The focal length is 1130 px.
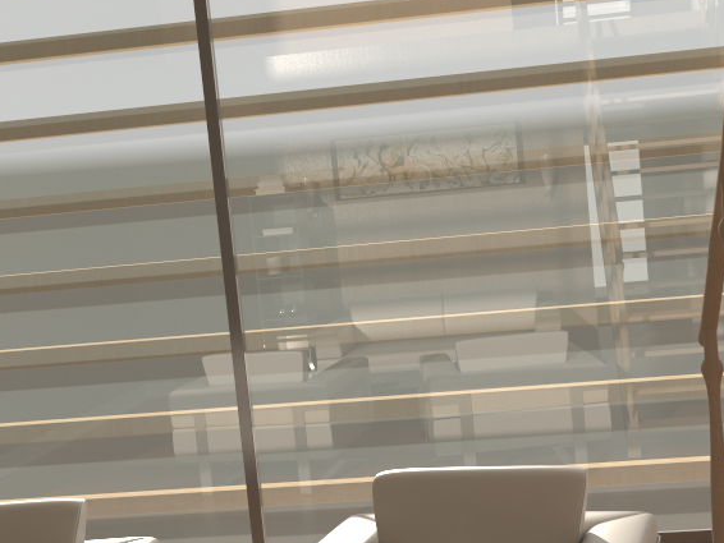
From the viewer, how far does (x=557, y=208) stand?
4270 mm

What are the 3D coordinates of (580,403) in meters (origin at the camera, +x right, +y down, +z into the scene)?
(0.84, 0.51, 4.31)

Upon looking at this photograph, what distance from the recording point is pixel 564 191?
4.26 meters

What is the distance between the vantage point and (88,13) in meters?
4.53

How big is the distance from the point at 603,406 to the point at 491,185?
0.95 meters

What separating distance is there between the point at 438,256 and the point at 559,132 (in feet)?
2.15

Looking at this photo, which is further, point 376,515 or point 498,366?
point 498,366

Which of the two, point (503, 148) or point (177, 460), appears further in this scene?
point (177, 460)

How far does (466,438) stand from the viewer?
4.39 metres

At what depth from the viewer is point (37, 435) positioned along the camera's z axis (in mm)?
4704

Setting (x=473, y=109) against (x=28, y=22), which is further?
(x=28, y=22)

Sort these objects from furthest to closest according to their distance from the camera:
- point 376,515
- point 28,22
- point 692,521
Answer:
point 28,22
point 692,521
point 376,515

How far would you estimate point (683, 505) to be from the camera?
4274mm

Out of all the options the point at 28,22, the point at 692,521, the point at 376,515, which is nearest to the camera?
the point at 376,515

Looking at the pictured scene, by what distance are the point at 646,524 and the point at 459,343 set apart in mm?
1569

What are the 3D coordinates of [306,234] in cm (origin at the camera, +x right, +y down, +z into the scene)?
(-21, -14, 443)

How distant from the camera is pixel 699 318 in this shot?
13.8ft

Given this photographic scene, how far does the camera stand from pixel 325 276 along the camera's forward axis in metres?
4.44

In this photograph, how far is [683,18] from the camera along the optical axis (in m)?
4.15

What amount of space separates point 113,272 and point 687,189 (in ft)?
7.44

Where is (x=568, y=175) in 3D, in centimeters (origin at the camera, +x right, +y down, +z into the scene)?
(78, -36, 425)

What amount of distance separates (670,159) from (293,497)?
6.47ft

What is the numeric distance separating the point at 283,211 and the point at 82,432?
1242 millimetres
